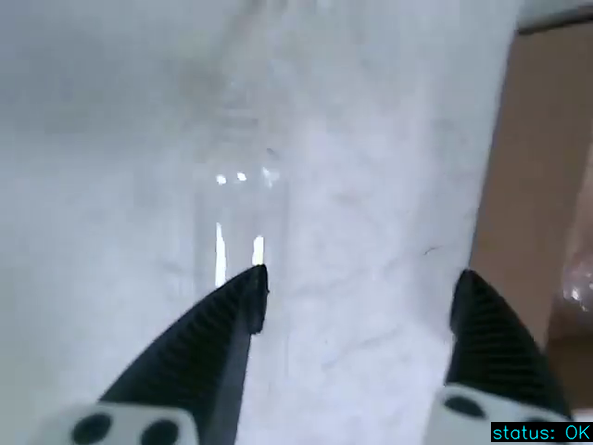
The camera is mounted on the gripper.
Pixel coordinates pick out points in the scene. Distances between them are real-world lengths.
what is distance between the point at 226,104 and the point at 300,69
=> 1.3 inches
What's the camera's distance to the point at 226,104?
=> 6.7 inches
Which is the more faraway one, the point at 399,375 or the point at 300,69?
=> the point at 399,375
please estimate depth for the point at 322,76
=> 6.9 inches
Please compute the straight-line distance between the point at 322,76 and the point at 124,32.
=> 3.1 inches
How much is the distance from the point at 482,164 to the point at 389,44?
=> 2.9 inches
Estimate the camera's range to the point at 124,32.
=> 6.1 inches
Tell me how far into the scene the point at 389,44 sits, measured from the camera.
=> 7.0 inches
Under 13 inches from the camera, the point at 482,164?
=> yep
